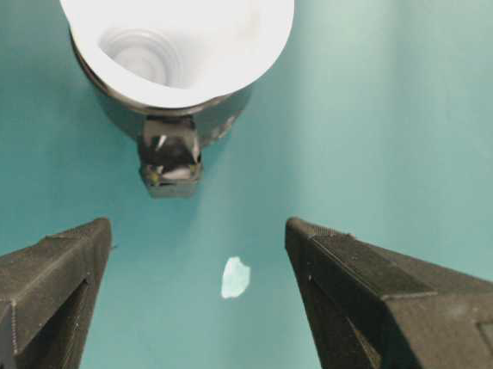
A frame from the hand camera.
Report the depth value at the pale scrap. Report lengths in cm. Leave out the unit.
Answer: 23.9
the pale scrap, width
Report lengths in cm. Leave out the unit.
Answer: 1.3
